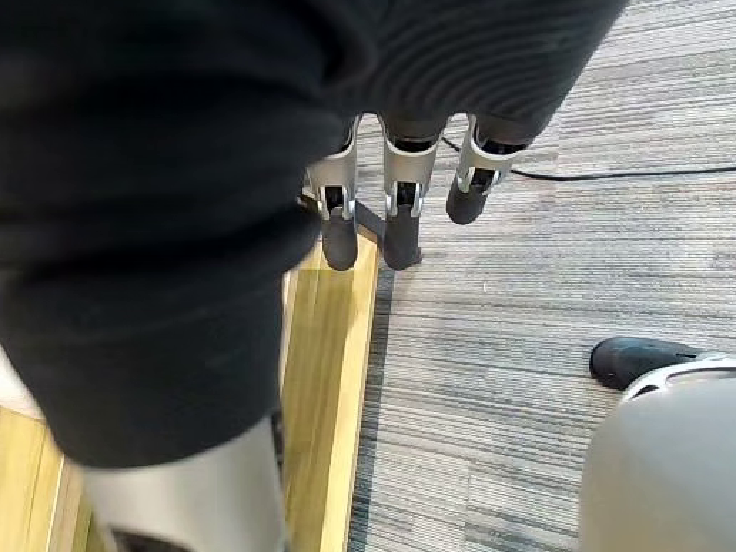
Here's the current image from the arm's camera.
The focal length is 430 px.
Prompt: camera to pixel x=420, y=133 distance pls
Response: 10.0 cm

Prompt: Is it more than 130 cm from the camera to pixel x=609, y=248? (yes/no)
Response: No

Prompt: Can you tell how far pixel x=671, y=69 is from the camera?
Response: 53.0 cm

Prompt: Identify the one closer to the camera: pixel x=599, y=368 or pixel x=268, y=89.
Response: Pixel x=268, y=89

Prompt: As seen in the photo, which lies farther from the camera: pixel x=407, y=188 or pixel x=303, y=458?
Response: Pixel x=303, y=458

